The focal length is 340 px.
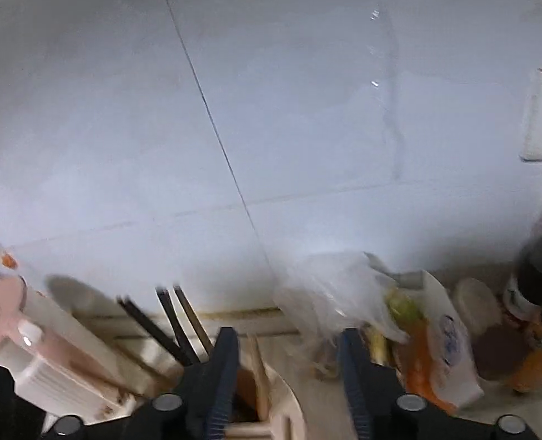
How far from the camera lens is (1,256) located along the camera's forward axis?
0.413m

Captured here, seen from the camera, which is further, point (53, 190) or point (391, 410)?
point (53, 190)

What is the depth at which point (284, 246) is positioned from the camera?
347 mm

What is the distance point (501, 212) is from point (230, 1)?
30.2 cm

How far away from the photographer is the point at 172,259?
0.378m

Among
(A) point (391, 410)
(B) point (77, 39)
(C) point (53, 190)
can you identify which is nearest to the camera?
(A) point (391, 410)

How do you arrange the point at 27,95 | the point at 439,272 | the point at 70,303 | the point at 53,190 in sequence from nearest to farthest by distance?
the point at 27,95 → the point at 53,190 → the point at 439,272 → the point at 70,303

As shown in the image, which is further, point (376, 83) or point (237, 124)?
point (237, 124)

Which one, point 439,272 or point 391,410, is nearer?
point 391,410

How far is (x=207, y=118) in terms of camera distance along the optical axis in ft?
0.824

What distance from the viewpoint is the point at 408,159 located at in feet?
0.851

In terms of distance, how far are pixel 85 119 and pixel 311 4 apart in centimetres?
19.9

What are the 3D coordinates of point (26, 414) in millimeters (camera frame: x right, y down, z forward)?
(-453, 336, 429)

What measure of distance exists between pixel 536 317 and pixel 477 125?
0.192 metres

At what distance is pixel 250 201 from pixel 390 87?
6.11 inches

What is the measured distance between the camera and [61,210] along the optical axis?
0.333 meters

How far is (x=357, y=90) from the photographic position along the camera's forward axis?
22.4 centimetres

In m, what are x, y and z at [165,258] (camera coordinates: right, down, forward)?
(-0.121, 0.042, 0.377)

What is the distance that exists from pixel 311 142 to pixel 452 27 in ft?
0.453

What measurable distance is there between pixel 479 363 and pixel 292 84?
11.51 inches

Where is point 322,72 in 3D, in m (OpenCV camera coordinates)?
(0.034, -0.101, 0.218)

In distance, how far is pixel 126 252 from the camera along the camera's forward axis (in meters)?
0.376

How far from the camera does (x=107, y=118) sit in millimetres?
252
